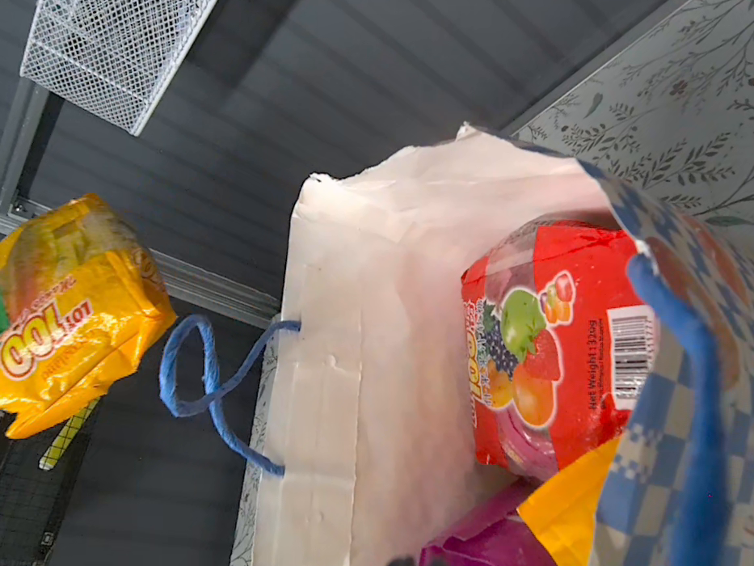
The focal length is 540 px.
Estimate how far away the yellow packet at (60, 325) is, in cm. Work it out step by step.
Real size ≈ 14.0 cm
Endpoints: (0, 243), (107, 389)
Size in pixels = √((107 - 0)² + (389 - 243)²) = 181 px
Distance from the camera = focal length × real size / size in pixels = 540 × 14.0 / 181 = 41.8 cm
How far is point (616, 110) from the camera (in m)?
0.537
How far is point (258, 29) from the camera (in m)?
0.598
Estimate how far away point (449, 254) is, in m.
0.369
